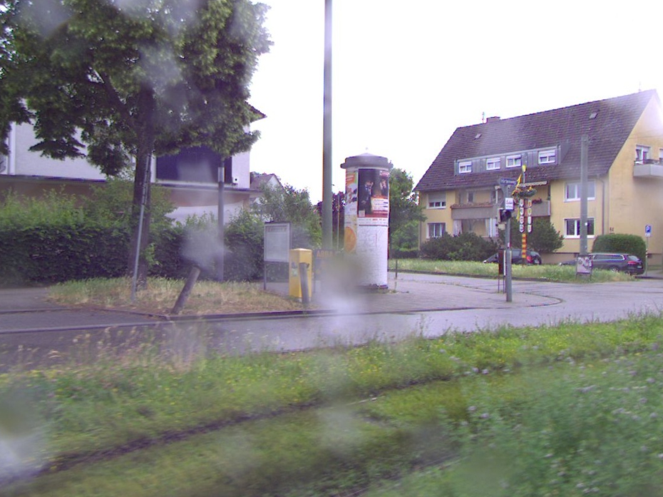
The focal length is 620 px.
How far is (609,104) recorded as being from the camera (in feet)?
175

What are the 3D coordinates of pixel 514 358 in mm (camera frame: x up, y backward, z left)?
(-1289, -7938, -2181)

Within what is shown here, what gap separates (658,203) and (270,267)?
138 feet

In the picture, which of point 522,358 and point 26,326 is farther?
point 26,326

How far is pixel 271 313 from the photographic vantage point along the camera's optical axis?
13.2 m

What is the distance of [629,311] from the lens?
11.6 meters

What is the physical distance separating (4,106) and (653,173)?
50.7 m

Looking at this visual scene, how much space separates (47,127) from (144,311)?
5672 millimetres

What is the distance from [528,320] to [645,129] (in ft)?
156

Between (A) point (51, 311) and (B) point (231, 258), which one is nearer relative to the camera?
(A) point (51, 311)

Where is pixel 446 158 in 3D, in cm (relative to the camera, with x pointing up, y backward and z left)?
(847, -6263, -1104)

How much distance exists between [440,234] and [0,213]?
40.6 meters

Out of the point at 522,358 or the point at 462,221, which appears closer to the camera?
the point at 522,358

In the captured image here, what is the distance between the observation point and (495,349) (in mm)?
8347

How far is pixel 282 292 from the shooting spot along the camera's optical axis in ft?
52.2

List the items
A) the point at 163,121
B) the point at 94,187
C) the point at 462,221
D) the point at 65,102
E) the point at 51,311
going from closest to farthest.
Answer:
the point at 51,311, the point at 65,102, the point at 163,121, the point at 94,187, the point at 462,221

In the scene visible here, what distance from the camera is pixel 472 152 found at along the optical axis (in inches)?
2298

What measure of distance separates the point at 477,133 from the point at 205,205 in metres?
43.0

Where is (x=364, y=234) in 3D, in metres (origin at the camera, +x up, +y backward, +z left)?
(0.43, -19.32, -0.95)

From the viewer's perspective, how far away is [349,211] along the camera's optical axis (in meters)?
19.4

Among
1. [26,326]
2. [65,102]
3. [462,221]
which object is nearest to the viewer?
[26,326]

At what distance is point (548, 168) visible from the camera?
51643mm

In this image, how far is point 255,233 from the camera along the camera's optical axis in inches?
853
